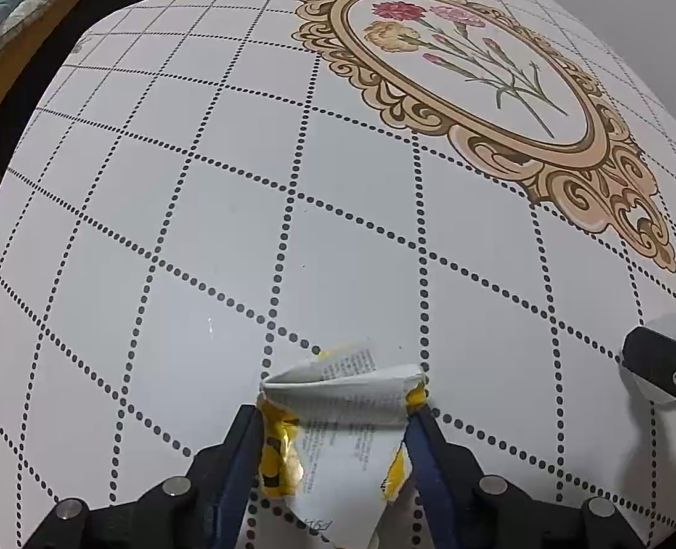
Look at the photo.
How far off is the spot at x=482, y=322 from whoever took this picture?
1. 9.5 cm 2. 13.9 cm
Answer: 2. 13.9 cm
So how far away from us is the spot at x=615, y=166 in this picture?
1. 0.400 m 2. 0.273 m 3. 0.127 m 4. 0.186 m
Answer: 4. 0.186 m
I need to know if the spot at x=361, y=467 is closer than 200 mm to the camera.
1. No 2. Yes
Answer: 2. Yes
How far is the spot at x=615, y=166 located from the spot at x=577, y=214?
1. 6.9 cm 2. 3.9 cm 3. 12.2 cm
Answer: 1. 6.9 cm
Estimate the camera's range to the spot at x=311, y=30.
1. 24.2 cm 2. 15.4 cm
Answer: 1. 24.2 cm
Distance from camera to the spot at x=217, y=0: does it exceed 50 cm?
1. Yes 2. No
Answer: 2. No
